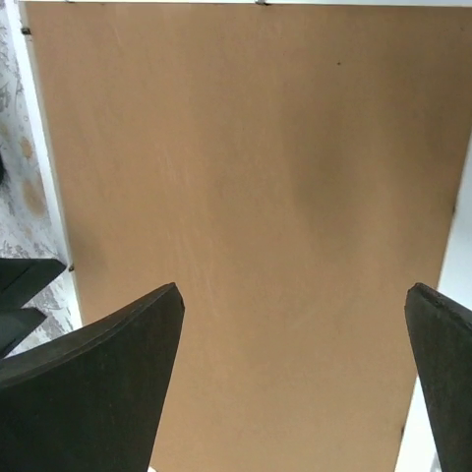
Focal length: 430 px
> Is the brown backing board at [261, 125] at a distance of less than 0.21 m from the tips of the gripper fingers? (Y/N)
Y.
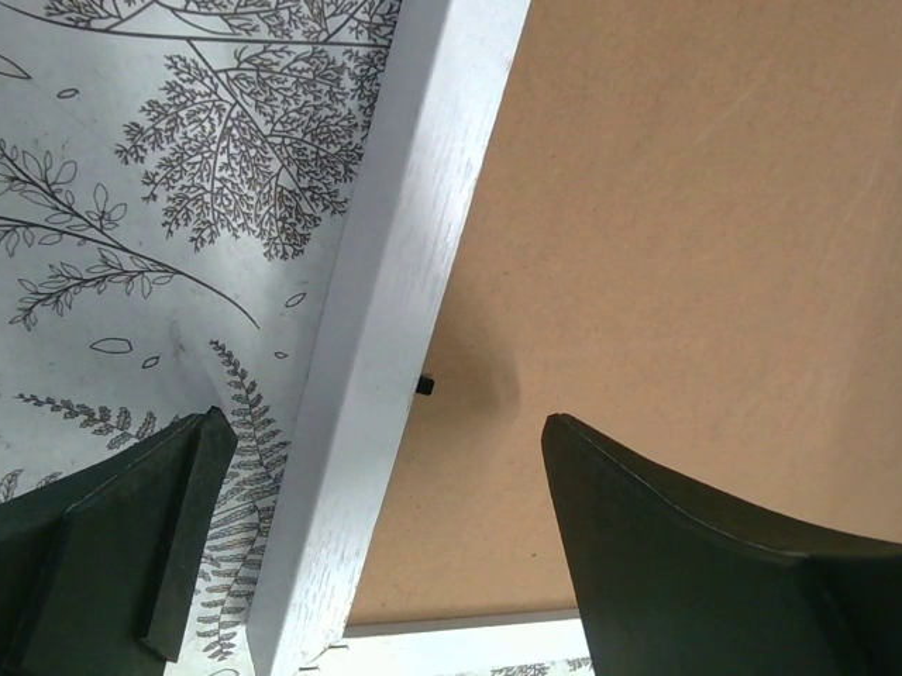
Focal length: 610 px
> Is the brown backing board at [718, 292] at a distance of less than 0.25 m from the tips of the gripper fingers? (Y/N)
Y.
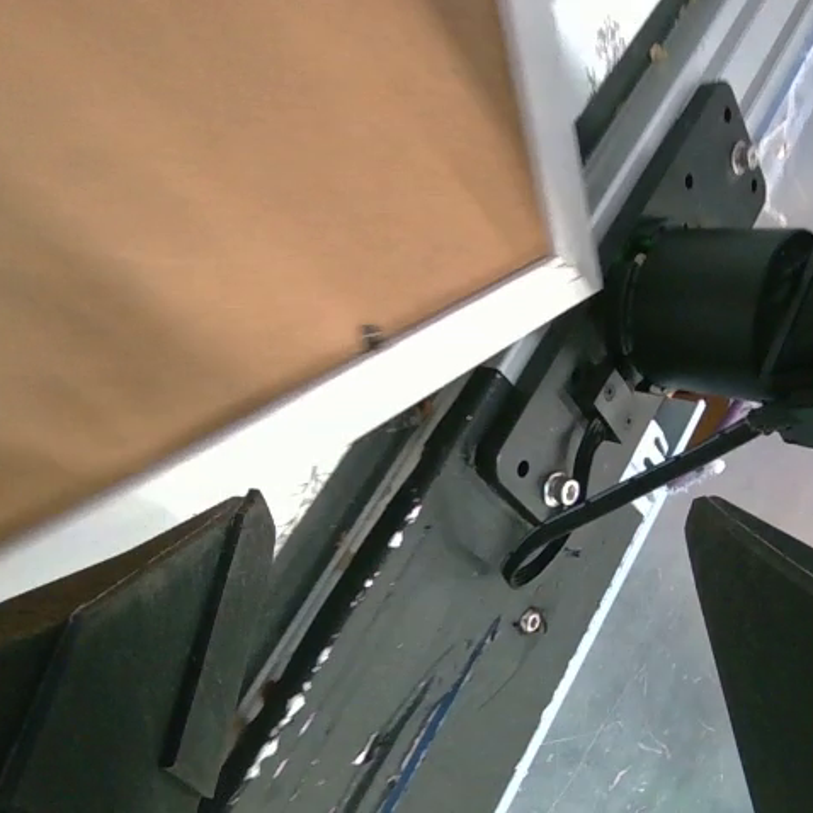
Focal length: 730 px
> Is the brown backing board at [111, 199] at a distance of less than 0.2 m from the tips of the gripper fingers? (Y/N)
Y.
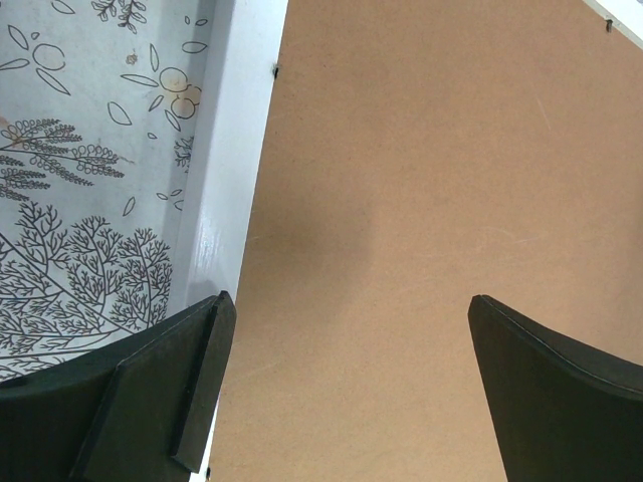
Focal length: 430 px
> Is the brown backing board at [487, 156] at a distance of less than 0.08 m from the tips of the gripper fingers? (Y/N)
N.
